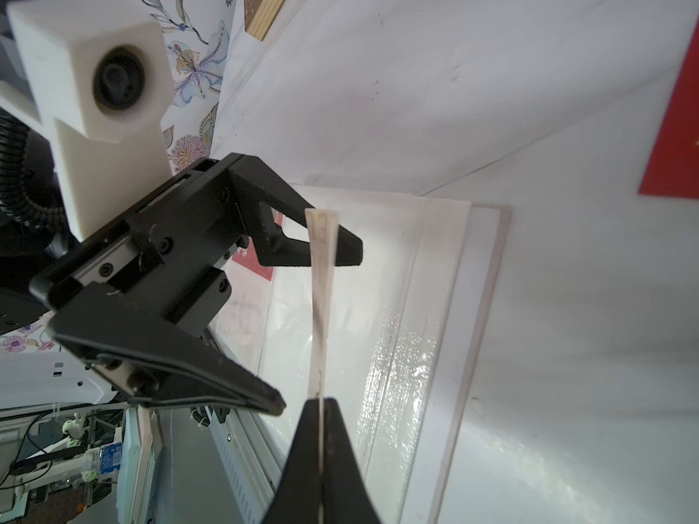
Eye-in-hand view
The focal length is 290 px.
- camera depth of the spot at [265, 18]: 427 millimetres
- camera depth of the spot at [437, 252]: 205 millimetres
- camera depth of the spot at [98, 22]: 67 millimetres
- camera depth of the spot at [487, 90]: 193 millimetres
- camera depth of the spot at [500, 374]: 176 millimetres
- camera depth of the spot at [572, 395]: 154 millimetres
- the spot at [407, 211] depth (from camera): 224 millimetres
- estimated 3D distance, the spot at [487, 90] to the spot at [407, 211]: 85 millimetres
